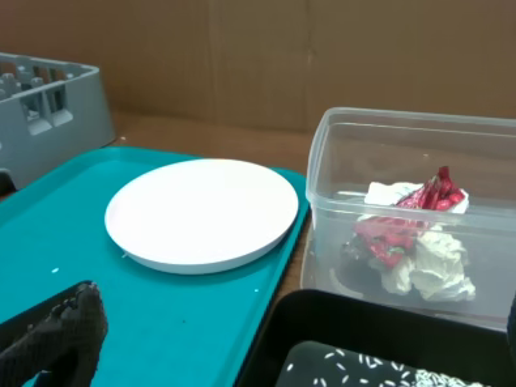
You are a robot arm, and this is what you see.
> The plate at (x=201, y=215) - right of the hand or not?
nope
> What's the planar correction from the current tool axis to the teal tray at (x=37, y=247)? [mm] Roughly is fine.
245 left, then 169 down
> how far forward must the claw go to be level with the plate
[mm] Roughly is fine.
292
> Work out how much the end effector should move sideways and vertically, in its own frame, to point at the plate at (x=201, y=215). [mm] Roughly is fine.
106 left, then 168 down
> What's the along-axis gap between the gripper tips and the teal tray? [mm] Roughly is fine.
238
